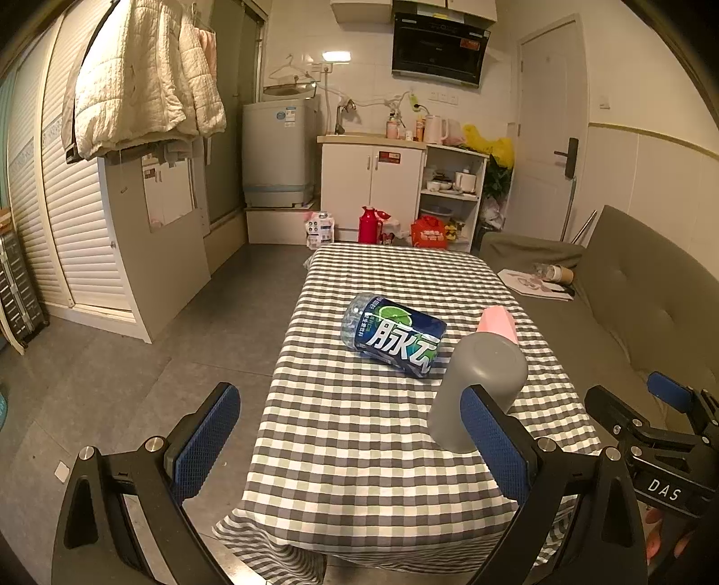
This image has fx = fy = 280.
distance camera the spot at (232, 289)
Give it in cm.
144.1 cm
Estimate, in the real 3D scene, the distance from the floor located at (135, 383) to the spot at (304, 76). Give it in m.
2.429 m
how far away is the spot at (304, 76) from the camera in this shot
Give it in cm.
168.5 cm
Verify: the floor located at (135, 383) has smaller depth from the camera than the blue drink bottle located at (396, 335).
no
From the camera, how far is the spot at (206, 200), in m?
1.401 m
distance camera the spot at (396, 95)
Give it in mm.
1739 mm
